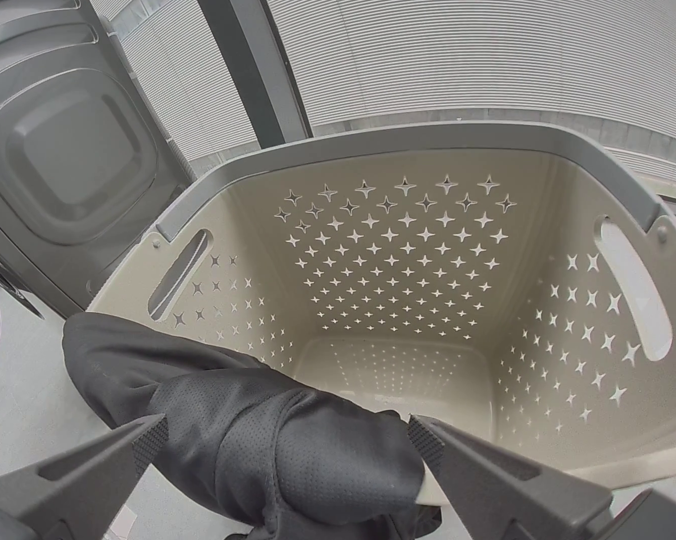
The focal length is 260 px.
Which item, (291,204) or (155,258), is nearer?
(155,258)

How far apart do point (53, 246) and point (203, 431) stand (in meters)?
0.38

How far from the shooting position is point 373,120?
2.057 ft

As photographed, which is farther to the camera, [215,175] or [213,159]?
[213,159]

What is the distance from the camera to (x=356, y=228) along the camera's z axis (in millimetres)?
304

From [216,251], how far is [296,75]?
551mm

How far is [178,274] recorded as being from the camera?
220mm

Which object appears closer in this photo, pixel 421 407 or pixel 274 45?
pixel 421 407

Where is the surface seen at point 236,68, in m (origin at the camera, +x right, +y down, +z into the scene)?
(-0.187, -0.420, 0.436)

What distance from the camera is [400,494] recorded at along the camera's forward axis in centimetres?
7.6

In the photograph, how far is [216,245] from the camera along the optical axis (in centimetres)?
26.6

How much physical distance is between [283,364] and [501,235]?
352mm

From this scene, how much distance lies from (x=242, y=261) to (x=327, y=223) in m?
0.11

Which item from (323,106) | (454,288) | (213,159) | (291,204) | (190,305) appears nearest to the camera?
(190,305)

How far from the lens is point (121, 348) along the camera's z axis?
0.12 m

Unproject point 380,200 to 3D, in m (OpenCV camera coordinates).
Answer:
(0.046, -0.073, 0.275)

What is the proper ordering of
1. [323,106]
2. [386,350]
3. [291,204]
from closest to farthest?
[291,204]
[386,350]
[323,106]

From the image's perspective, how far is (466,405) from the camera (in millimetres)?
360

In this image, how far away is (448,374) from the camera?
39.0 cm

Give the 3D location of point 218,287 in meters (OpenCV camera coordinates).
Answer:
(-0.132, 0.018, 0.271)

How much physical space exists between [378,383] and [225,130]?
0.75 metres

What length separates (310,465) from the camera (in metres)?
0.08

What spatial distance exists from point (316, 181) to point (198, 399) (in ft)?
0.77
